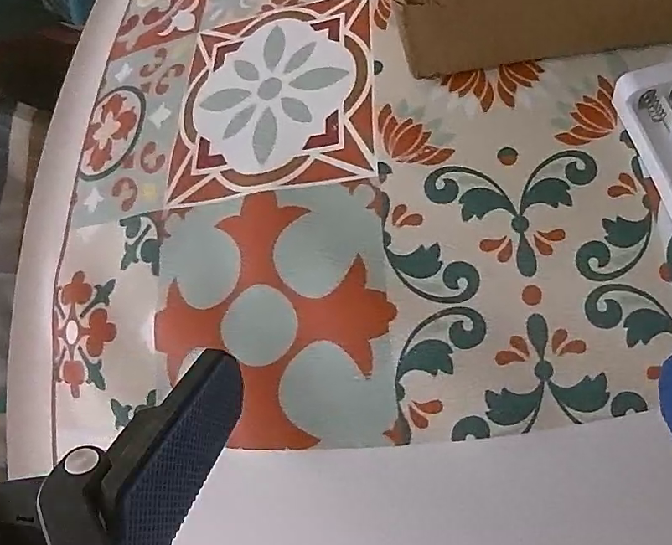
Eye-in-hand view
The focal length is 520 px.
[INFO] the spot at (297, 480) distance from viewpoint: 0.16 m.
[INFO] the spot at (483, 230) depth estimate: 0.16 m.
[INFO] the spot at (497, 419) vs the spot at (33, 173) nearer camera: The spot at (497, 419).
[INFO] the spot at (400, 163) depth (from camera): 0.18 m.
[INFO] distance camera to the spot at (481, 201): 0.16 m.
